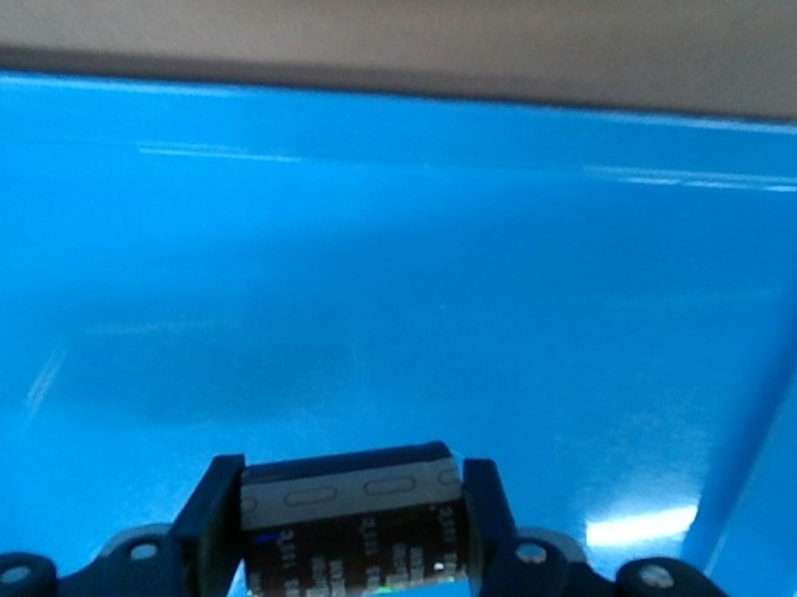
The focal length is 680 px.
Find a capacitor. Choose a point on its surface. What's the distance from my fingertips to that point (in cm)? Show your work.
Where the fingertips would meet: pixel (352, 515), depth ~ 16.4 cm
Capacitor: pixel (357, 523), depth ~ 13.6 cm
Forward = object depth - fingertip depth = 13.6 - 16.4 = -2.8 cm
Right of the fingertips ~ 0.3 cm
Down from the fingertips ~ -0.9 cm
Total distance = sqrt(forward**2 + right**2 + down**2) = sqrt((-2.8)**2 + 0.3**2 + (-0.9)**2) = 3.0 cm
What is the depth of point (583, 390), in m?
0.224
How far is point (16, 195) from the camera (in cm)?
17.8
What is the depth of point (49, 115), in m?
0.140
